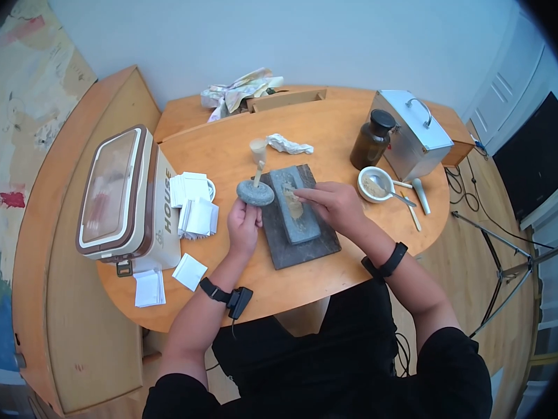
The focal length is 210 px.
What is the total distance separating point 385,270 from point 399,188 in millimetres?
286

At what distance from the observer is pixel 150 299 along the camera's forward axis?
1.276 feet

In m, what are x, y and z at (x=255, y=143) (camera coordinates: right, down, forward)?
(-0.059, -0.168, 0.526)

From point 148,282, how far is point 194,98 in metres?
1.05

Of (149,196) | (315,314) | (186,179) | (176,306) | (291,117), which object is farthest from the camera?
(315,314)

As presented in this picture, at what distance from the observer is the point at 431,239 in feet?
1.52

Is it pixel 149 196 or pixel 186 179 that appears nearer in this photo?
pixel 149 196

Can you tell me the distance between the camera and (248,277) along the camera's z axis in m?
0.45

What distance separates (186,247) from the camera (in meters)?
0.47

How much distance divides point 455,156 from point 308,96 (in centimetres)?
105.8

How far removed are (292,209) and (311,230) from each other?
58 millimetres

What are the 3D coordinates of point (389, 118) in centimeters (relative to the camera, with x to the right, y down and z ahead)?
(24.8, -20.3, 40.1)

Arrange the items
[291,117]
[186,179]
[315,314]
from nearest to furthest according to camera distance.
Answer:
1. [186,179]
2. [291,117]
3. [315,314]

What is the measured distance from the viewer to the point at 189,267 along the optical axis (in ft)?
1.46

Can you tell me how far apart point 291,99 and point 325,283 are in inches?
27.00

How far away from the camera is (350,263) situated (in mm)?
456

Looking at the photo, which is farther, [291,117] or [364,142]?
[291,117]

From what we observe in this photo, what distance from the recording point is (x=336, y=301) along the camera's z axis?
581 millimetres

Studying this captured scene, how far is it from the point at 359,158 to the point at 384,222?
0.579ft

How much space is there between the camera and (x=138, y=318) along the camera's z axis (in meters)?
0.39

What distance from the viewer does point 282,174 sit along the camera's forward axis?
0.45m

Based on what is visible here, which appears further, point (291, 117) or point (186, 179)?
point (291, 117)

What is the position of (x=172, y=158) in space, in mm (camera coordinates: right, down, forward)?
(-332, -164, 601)
